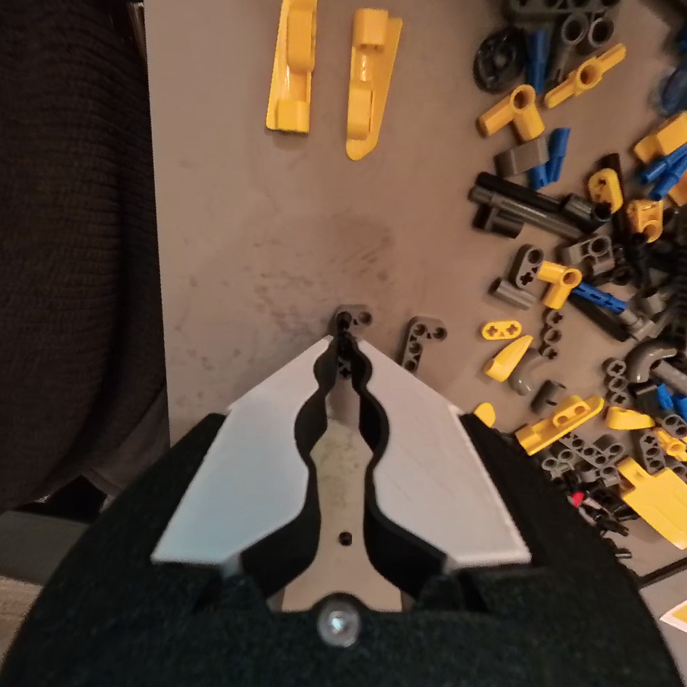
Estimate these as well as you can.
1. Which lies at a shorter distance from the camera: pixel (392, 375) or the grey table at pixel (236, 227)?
pixel (392, 375)
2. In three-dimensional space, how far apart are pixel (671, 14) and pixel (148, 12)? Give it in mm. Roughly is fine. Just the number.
160
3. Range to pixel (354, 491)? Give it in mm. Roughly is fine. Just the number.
200
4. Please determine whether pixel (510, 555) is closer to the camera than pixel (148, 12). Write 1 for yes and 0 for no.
1
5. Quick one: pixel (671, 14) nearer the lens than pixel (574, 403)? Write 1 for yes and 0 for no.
1
